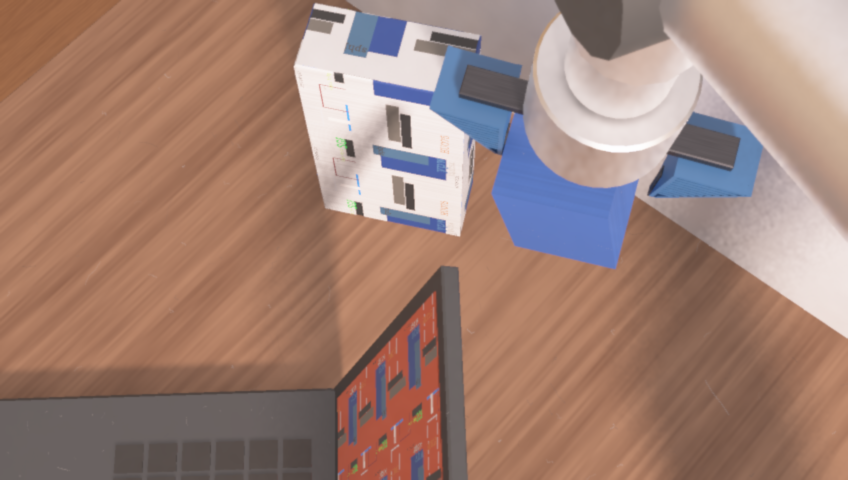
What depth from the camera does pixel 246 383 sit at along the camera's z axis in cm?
68.8

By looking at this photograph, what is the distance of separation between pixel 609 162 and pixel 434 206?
0.253m

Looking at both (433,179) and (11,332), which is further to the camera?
(11,332)

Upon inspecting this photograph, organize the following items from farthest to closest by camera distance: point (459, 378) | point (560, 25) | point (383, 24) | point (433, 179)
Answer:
point (433, 179) > point (383, 24) > point (459, 378) > point (560, 25)

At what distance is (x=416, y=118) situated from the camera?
594 millimetres

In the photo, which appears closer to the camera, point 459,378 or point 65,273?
point 459,378

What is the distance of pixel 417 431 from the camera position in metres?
0.511

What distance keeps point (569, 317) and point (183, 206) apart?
0.819 feet

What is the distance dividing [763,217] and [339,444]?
0.878 feet

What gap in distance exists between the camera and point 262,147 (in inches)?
29.45

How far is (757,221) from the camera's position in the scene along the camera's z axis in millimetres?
658

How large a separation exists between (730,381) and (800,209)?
0.120 metres

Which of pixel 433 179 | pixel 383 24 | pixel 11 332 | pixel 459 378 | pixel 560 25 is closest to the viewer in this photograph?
pixel 560 25

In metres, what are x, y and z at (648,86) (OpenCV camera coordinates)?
(0.076, -0.052, 0.398)

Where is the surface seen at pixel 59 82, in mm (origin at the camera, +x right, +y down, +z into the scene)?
(-240, -104, 769)

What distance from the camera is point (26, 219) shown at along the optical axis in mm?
731

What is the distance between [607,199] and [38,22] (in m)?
1.310

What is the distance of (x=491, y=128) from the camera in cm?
50.0

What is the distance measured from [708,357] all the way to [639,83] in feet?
1.123

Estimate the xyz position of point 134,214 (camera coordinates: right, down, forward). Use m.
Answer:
(-0.181, -0.016, 0.731)

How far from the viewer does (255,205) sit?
73.2cm

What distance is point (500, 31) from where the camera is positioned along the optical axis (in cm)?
68.4

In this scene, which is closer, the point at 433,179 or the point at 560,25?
the point at 560,25
